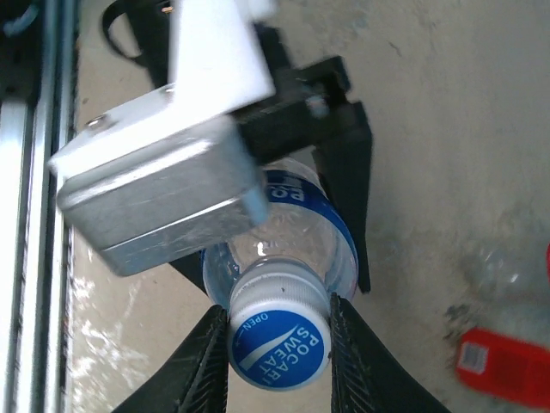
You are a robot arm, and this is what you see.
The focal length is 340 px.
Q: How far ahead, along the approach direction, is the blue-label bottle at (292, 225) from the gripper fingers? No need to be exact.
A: About 0.04 m
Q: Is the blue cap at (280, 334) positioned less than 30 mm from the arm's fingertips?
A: Yes
